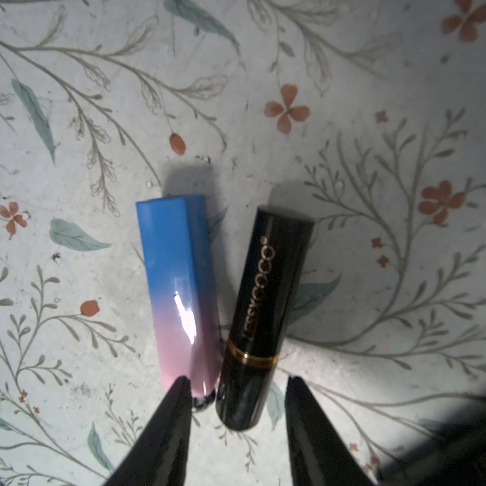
<question>To tow the blue-to-pink lipstick seen at (178,286) over to the black lipstick seen at (264,302), which way should the robot drag it, right or left?</question>
<answer>Right</answer>
<question>Suppose the black lipstick seen at (264,302) stays put and the blue-to-pink lipstick seen at (178,286) is blown away from it. Would the blue-to-pink lipstick seen at (178,286) drift to the right in the photo?</question>
<answer>No</answer>
